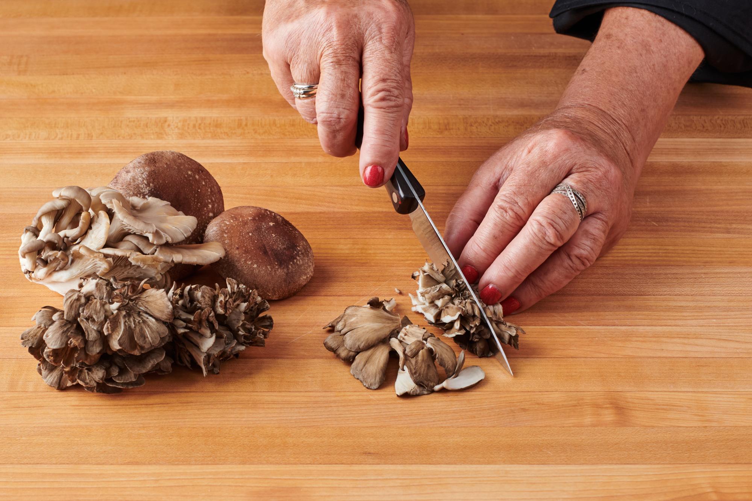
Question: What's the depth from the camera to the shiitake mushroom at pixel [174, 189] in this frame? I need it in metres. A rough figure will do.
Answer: It's about 0.50 m away.

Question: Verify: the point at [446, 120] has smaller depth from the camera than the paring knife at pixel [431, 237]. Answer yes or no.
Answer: No

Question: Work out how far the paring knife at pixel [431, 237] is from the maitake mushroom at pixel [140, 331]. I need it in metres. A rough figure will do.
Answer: 0.16 m or so.

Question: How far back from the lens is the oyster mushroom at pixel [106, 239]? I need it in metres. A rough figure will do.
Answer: 0.46 m or so.

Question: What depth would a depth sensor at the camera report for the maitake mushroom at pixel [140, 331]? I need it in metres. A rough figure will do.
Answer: About 0.43 m from the camera.

